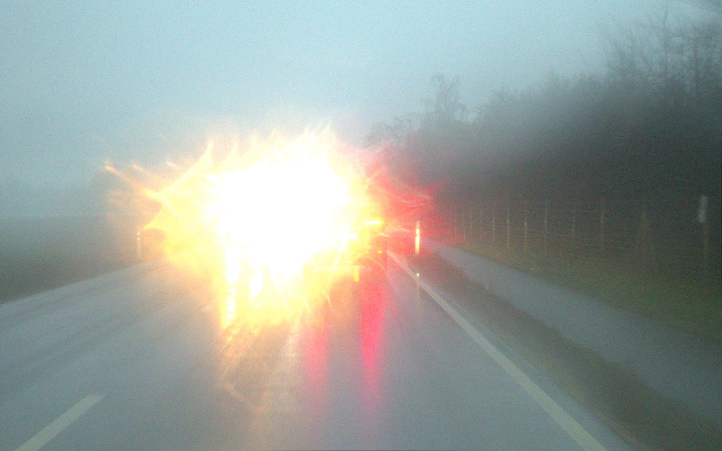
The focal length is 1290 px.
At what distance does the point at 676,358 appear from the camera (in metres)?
14.2

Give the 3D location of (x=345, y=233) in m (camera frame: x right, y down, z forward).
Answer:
(-0.26, 0.24, 25.32)

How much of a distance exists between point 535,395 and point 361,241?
49.0ft

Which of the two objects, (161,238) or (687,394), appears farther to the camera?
(161,238)

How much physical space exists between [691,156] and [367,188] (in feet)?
20.5

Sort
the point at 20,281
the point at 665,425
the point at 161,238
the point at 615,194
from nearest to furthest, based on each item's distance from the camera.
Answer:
the point at 665,425, the point at 20,281, the point at 615,194, the point at 161,238

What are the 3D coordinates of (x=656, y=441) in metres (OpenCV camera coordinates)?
(2.01, 1.48, 8.72)

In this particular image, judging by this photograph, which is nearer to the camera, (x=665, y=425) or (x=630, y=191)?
(x=665, y=425)

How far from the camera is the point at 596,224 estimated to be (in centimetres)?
3984

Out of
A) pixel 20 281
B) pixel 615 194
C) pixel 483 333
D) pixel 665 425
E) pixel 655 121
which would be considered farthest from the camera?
pixel 615 194

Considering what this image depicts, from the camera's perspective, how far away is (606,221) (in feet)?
131

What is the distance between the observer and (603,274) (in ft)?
95.2

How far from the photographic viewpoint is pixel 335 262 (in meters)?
25.5

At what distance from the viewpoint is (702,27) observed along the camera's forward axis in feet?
115

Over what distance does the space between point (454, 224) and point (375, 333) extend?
48.1ft

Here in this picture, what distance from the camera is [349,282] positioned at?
25.7 m

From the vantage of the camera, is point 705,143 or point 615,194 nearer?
point 705,143

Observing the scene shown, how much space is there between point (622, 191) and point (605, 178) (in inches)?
104

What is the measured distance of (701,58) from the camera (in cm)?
3995

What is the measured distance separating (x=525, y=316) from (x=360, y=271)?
833 centimetres

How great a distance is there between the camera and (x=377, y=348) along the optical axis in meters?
25.3

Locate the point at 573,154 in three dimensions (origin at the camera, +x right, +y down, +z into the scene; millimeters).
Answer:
(7489, -2310, 44921)

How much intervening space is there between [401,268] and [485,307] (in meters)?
6.42
